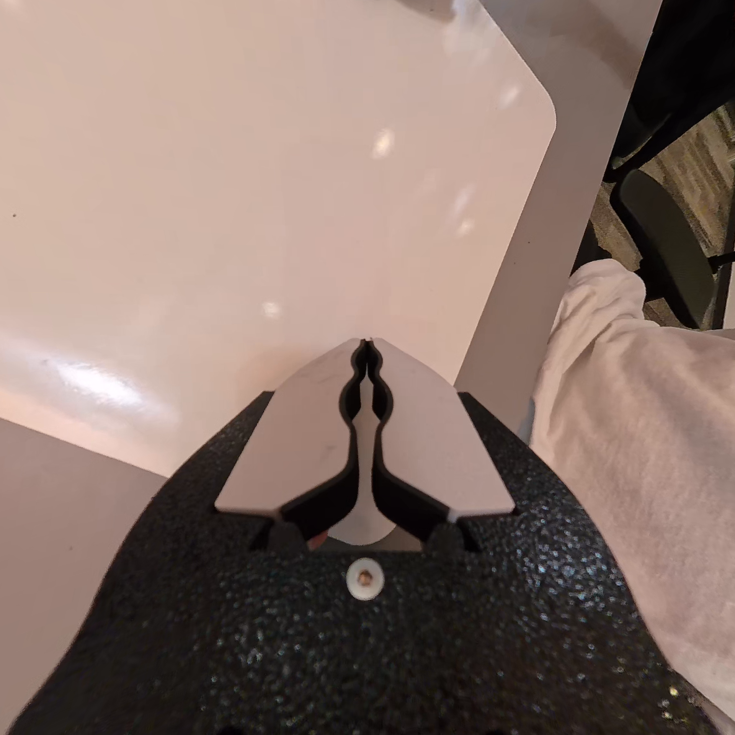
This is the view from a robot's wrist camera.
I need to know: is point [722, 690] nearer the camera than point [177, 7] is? No
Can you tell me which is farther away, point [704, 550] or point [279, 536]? Point [704, 550]
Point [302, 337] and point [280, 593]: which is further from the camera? Point [302, 337]
